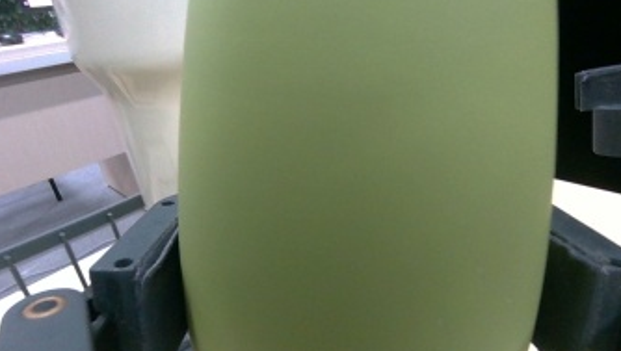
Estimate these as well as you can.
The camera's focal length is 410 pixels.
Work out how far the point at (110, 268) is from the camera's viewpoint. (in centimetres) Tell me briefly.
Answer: I'd estimate 6.8 centimeters.
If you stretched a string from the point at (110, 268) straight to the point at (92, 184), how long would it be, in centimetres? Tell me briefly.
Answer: Around 232.4 centimeters, point to point.
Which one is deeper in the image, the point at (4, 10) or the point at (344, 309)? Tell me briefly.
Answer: The point at (4, 10) is farther.
